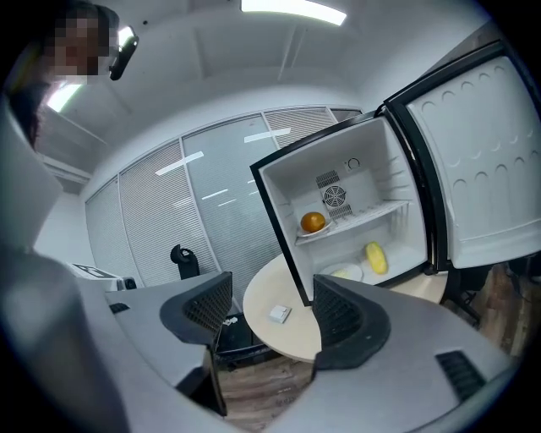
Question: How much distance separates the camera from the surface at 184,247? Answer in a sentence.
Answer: It's about 117 centimeters away.

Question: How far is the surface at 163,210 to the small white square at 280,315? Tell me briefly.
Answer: Just about 152 centimeters.

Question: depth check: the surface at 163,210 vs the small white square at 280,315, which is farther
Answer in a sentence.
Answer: It's the surface at 163,210.

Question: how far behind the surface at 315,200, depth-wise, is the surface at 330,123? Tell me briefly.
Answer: Approximately 110 centimeters.

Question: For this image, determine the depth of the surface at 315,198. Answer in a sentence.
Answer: I'd say 49 centimeters.

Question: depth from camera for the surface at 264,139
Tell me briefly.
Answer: Approximately 142 centimeters.

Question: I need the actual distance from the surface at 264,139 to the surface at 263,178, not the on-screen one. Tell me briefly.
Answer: 135 centimeters

